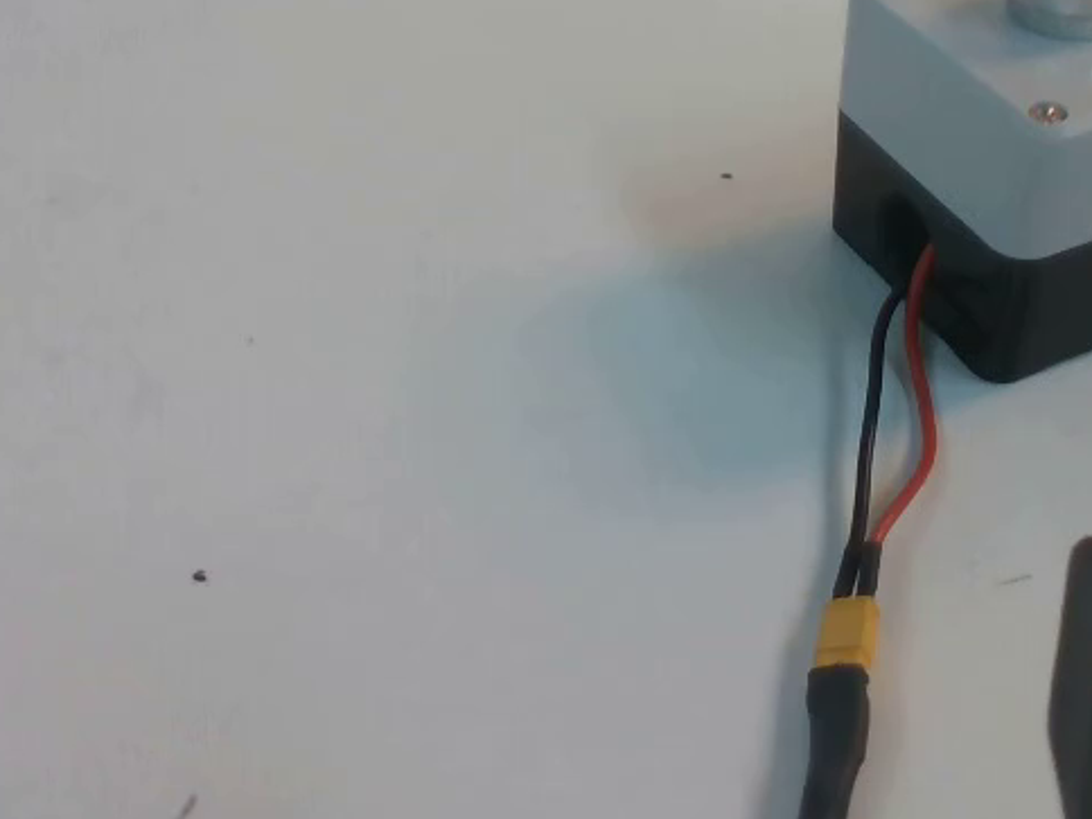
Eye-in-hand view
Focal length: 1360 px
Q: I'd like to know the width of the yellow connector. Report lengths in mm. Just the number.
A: 10
